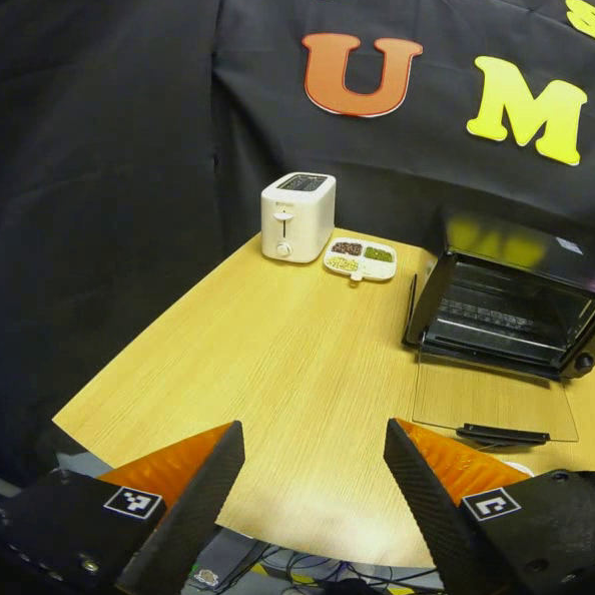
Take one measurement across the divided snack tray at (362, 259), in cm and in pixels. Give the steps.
Real size ~ 15.0 cm
Edges: (323, 254), (396, 267)
Apparent size = sqrt((396 - 323)**2 + (267 - 254)**2) = 74 px
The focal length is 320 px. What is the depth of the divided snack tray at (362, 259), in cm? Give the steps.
Distance = focal length * real size / apparent size = 320 * 15.0 / 74 = 64.9 cm
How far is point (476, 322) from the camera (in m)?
0.425
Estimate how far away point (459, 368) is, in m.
0.433
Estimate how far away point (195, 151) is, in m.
0.693
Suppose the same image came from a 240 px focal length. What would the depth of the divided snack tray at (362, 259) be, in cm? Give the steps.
Distance = focal length * real size / apparent size = 240 * 15.0 / 74 = 48.6 cm
